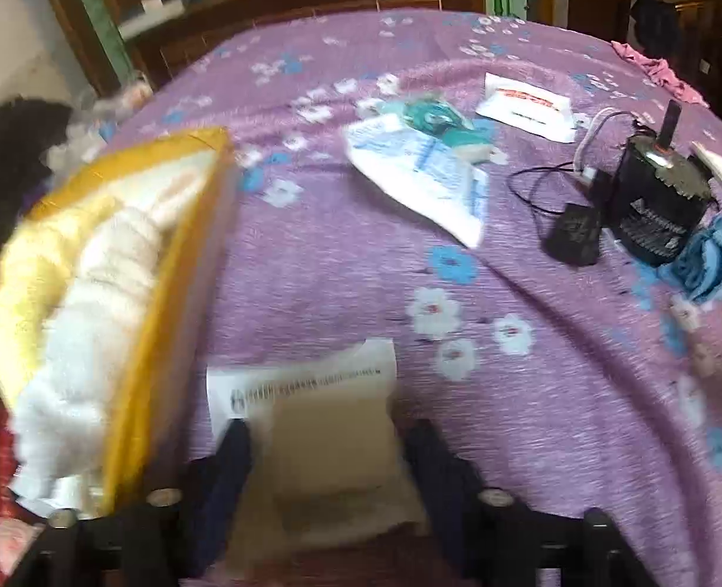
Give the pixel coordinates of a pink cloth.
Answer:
(654,66)

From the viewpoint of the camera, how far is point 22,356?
0.250 feet

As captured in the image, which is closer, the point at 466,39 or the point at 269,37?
the point at 466,39

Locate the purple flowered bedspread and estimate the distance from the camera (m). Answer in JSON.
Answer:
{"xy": [348, 275], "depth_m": 0.164}

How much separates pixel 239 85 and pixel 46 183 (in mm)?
864

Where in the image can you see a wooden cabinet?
(301,10)

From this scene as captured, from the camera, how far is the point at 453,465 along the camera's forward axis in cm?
8.6

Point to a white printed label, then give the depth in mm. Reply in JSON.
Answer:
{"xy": [330, 417], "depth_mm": 123}

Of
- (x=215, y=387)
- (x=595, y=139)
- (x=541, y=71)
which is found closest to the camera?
(x=215, y=387)

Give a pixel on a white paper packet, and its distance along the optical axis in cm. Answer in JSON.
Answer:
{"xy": [525, 102], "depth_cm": 24.2}

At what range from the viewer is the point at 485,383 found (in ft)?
0.42

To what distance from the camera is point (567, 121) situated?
23.0cm

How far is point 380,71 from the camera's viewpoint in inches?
12.64

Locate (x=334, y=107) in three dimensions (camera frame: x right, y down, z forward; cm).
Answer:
(-1.7, -13.8, 24.4)

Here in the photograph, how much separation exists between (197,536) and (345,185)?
18.6 cm

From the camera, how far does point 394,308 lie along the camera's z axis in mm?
151

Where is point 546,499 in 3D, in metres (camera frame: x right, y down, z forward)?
(0.065, 0.067, 0.098)

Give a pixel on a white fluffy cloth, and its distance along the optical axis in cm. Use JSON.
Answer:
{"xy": [94, 312], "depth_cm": 8.9}

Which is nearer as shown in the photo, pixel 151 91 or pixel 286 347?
pixel 286 347

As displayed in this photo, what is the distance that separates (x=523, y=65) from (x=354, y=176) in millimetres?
230

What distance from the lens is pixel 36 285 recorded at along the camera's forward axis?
87 mm

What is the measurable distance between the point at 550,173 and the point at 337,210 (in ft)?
0.45

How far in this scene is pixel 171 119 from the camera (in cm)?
30.4
